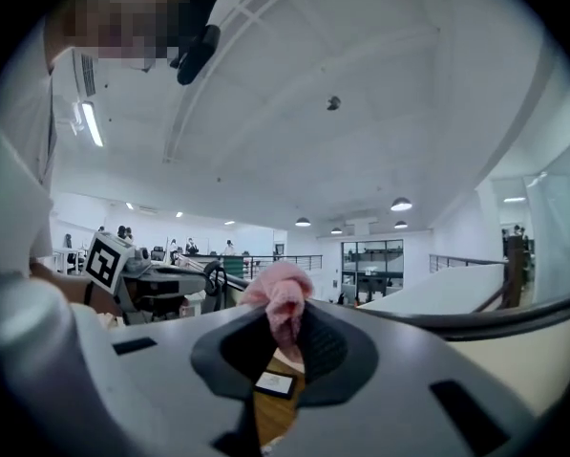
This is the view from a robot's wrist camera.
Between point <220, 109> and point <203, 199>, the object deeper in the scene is point <203, 199>.
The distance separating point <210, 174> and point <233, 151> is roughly 1.09 m.
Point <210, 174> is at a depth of 3.69 m.
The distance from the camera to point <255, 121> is 2.35 m.
